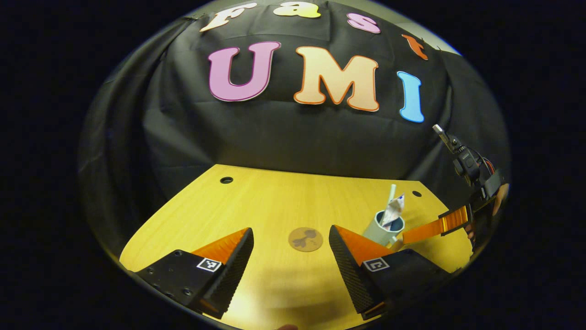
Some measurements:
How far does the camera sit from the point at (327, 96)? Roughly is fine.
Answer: about 48cm
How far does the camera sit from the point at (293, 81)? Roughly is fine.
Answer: about 45cm
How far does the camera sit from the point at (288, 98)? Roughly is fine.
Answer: about 48cm
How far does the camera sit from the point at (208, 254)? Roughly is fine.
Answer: about 8cm
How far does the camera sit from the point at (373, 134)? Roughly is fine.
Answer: about 53cm
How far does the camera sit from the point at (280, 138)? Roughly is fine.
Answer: about 57cm
